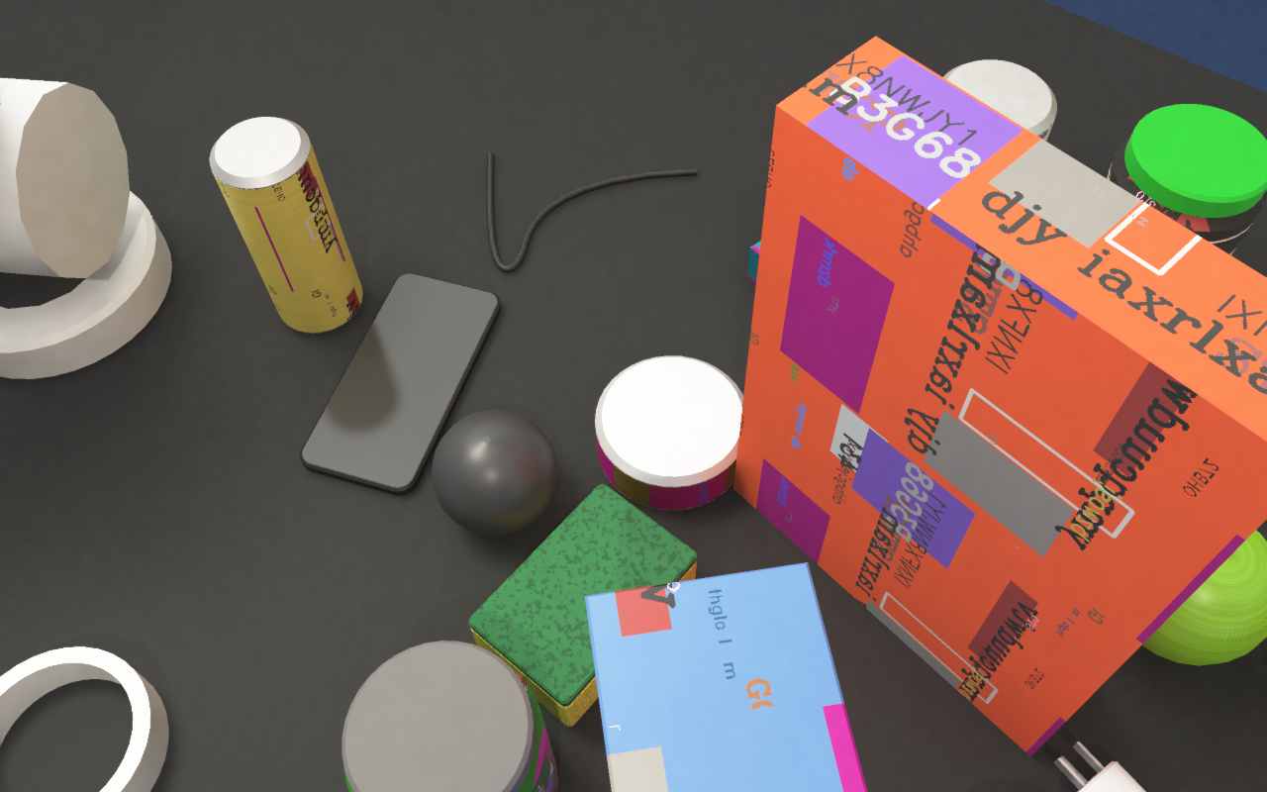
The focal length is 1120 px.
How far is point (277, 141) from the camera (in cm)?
59.1
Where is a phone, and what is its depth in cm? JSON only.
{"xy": [402, 384], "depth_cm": 65.6}
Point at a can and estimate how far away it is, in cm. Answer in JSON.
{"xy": [288, 222], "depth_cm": 60.3}
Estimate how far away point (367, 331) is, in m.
0.679
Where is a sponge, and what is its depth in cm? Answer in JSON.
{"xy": [555, 591], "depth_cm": 55.1}
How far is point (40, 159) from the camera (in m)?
0.585
